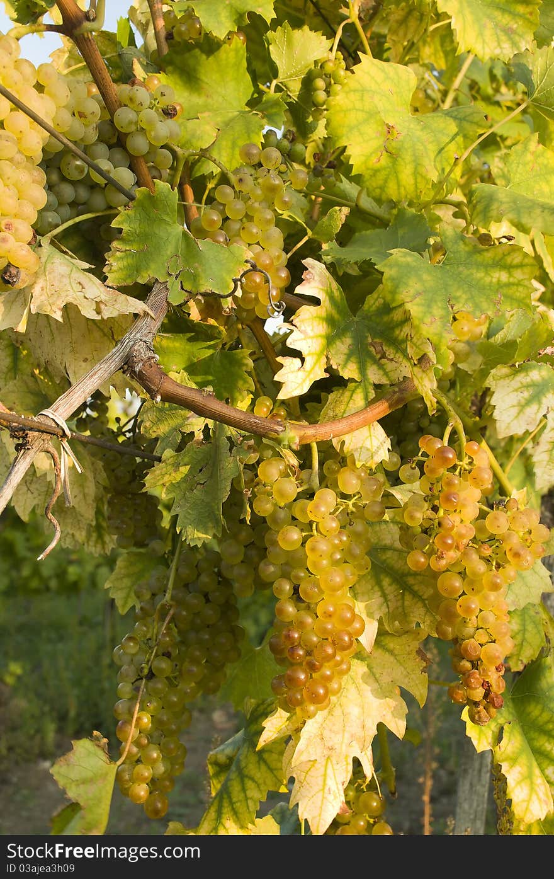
Who's closer to the camera, the shaded leaf at pixel <393, 583> or the grape stem at pixel <386, 759>? Answer: The shaded leaf, it seems.
Who's closer to the camera, the spot at <131, 482> or the spot at <407, 584>? Answer: The spot at <407, 584>, it seems.
What's the range from the camera to the bunch of green grapes at pixel <171, 671>? Answer: It's roughly 34.6 inches from the lens.
Please tell me the depth of the green grape leaf at pixel <353, 726> as seen from the camera. Answer: 31.2 inches or so.
Checking: how far is the spot at <242, 538> from my camera right now? Answer: It's about 33.1 inches away.
What's the distance between the shaded leaf at pixel <393, 583> and the spot at <131, 482>? Answer: About 9.3 inches, straight-line.
Is the spot at <520, 371> at less than 20 inches from the camera? Answer: nope
